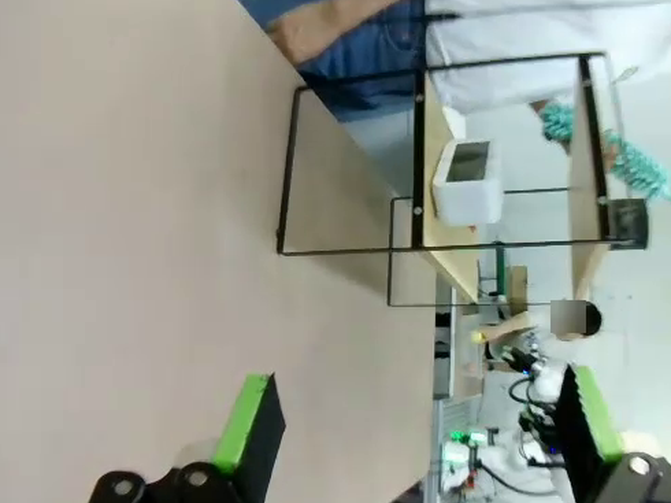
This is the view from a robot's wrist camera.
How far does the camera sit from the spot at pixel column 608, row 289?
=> 3219 millimeters.
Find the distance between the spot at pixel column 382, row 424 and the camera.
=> 832 millimeters.
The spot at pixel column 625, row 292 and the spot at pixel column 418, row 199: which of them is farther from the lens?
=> The spot at pixel column 625, row 292.
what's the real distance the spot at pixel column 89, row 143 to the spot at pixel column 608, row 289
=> 3641 millimeters.
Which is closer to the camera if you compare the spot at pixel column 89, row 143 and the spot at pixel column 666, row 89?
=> The spot at pixel column 89, row 143.
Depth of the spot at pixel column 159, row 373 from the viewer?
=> 353 millimeters.
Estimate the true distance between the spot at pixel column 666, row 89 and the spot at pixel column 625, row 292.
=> 1650 millimeters.
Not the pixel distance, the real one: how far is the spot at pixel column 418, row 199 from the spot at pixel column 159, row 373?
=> 285 millimeters.
